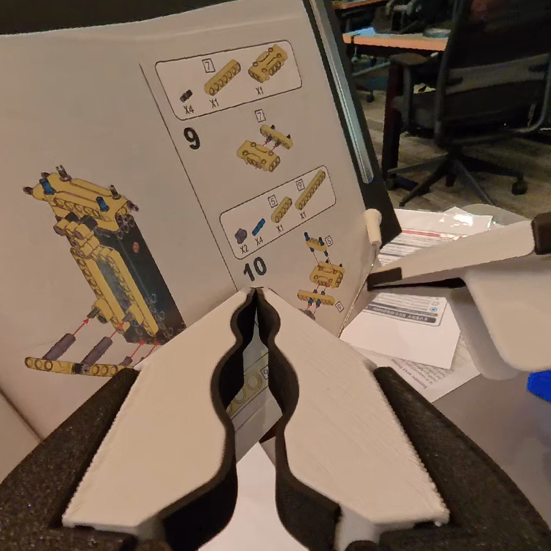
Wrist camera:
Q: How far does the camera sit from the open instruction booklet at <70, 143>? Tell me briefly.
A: Approximately 12.1 centimetres.
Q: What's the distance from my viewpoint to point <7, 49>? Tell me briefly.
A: Looks like 11.1 centimetres.
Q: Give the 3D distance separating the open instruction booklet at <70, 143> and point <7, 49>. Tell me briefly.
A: I get 2.4 centimetres.
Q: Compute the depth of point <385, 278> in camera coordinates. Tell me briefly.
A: Roughly 18.9 centimetres from the viewpoint.
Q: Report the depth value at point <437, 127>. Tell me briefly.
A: Estimated at 181.3 centimetres.
